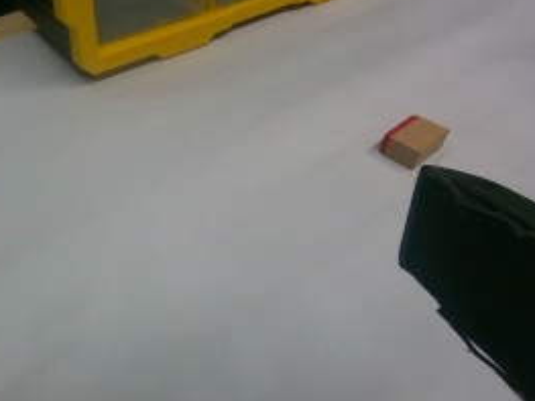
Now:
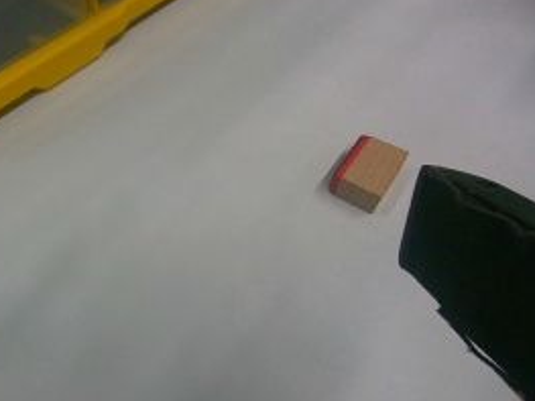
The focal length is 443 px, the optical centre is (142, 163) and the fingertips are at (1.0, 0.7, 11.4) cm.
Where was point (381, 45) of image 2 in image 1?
[441, 66]
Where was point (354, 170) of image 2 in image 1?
[403, 134]
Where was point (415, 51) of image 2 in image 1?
[471, 74]
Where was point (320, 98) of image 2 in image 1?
[382, 92]
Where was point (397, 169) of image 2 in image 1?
[439, 139]
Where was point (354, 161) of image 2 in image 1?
[404, 129]
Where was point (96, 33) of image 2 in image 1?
[209, 23]
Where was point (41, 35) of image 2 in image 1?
[166, 19]
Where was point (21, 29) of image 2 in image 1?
[151, 14]
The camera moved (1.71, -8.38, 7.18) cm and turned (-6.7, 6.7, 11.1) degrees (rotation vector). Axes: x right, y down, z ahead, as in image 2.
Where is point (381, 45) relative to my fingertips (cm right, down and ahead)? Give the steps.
In image 1: (441, 66)
Lens distortion: small
Corrected for the turn = (441, 66) rotated by (6.7, -6.7, -11.1) degrees = (353, -31)
Parallax in y = -31 − 45 = -76 px
Pixels from centre = -31 − 163 = -194 px
Depth = (focal length × move down − pixels from centre × move ahead) / parallax = (443 × (-8.38) − (-194) × 7.18) / (-76) = (-3712.34 − (-1392.92)) / (-76) = -2319.42 / (-76) = 30.5 cm
Right of the camera ≈ 16.6 cm
Down from the camera ≈ -8.2 cm
Offset = (right, down, depth) − fingertips = (16.6, -8.2, 30.5) − (1.0, 0.7, 11.4) = (15.6, -8.9, 19.1) cm
Between the fingers? no
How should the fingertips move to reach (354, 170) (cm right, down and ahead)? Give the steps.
In image 1: (403, 134)
Lens distortion: small
Corrected for the turn = (403, 134) rotated by (6.7, -6.7, -11.1) degrees = (327, 42)
Parallax in y = 42 − 170 = -128 px
Pixels from centre = 42 − 163 = -121 px
Depth = (focal length × move down − pixels from centre × move ahead) / parallax = (443 × (-8.38) − (-121) × 7.18) / (-128) = (-3712.34 − (-868.78)) / (-128) = -2843.56 / (-128) = 22.2 cm
Right of the camera = (x − centre x) × depth / focal length = (354 − 142) × 22.2 / 443 = 10.6 cm
Down from the camera = (y − centre y) × depth / focal length = (170 − 163) × 22.2 / 443 = 0.4 cm
Offset = (right, down, depth) − fingertips = (10.6, 0.4, 22.2) − (1.0, 0.7, 11.4) = (9.6, -0.3, 10.8) cm
Between the fingers? no
